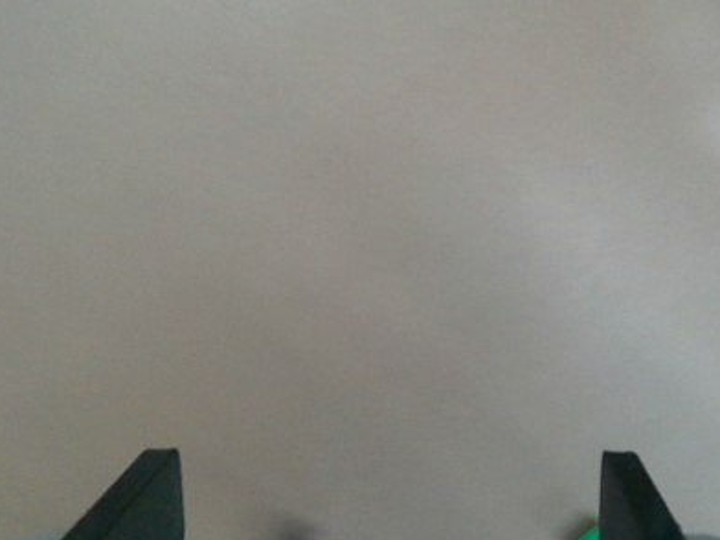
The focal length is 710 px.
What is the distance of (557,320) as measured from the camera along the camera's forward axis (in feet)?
1.824

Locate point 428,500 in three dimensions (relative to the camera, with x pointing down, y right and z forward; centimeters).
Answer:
(19.2, 5.9, 60.4)

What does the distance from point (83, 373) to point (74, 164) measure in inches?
6.32

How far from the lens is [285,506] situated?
23.79 inches

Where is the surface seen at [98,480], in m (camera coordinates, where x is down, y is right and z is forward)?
(0.166, -0.205, 0.597)

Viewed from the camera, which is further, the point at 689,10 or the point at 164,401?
the point at 164,401

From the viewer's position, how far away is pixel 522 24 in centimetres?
48.8

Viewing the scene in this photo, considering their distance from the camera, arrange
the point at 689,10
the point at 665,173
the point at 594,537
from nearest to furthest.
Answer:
the point at 689,10, the point at 665,173, the point at 594,537

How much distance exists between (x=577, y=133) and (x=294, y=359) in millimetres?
276

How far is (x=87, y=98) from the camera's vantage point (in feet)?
1.668

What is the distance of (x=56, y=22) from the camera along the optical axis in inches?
19.44

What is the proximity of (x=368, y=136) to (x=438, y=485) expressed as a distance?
295mm

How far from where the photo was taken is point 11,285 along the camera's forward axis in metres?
0.549

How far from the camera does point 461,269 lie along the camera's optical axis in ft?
1.783

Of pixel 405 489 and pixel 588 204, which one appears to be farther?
pixel 405 489

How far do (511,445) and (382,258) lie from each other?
7.66 inches

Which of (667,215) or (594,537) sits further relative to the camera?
(594,537)

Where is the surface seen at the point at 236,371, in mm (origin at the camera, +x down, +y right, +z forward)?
(78, -94, 569)

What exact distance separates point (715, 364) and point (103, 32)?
1.747 ft

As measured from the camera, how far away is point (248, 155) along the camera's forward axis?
1.705 ft

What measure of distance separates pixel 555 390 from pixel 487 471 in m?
0.090

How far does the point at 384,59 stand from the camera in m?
0.497

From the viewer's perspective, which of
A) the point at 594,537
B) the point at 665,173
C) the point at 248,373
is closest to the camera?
the point at 665,173
